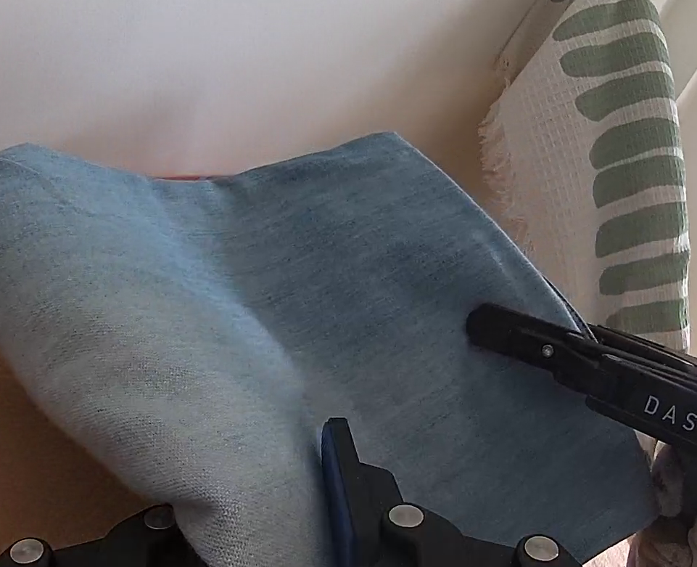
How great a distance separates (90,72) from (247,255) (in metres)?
0.152

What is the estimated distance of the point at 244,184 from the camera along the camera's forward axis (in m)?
0.190

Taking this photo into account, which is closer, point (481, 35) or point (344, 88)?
point (344, 88)

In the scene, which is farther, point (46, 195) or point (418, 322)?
point (418, 322)

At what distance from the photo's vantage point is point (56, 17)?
0.527 ft

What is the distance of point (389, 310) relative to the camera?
0.589 feet

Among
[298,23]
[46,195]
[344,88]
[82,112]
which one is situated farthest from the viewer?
[344,88]

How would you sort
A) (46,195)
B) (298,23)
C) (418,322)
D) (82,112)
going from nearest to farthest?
(46,195) → (418,322) → (82,112) → (298,23)

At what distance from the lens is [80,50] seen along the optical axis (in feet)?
0.607

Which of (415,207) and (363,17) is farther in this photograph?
(363,17)

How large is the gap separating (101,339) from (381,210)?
0.142 m

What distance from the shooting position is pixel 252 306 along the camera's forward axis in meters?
0.159

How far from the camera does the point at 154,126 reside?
0.852ft

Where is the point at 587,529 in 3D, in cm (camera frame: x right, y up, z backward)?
(11.0, -10.4, -15.4)

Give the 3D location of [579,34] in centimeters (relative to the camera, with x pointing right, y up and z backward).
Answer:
(22.9, 23.9, -33.8)

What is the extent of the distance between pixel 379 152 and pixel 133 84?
0.152m

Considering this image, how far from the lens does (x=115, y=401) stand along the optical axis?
77 mm

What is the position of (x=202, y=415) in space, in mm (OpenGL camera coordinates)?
(-29, -26, -83)

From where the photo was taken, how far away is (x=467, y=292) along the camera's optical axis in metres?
0.188

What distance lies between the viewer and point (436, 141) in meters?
0.485

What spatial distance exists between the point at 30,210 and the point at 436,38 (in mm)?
374

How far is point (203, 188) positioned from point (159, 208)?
0.088ft

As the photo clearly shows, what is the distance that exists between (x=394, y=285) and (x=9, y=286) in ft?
0.465
